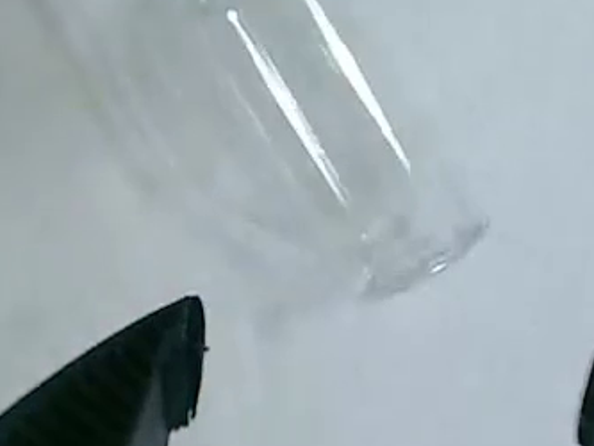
Please tell me the depth of pixel (275, 368) as seen from the camera.
8.8 inches or so.
Is pixel (132, 141) farther from the camera than pixel (585, 304)? True or false?
False
In this picture, how far from the camera is pixel (544, 107)?
That's 9.4 inches.
Along the viewing direction, how far away is pixel (552, 52)?
Approximately 9.4 inches.
What distance is pixel (373, 379) from the camera at?
About 9.1 inches.
How far away from the viewer does pixel (500, 341) sit?
Roughly 9.4 inches from the viewpoint.
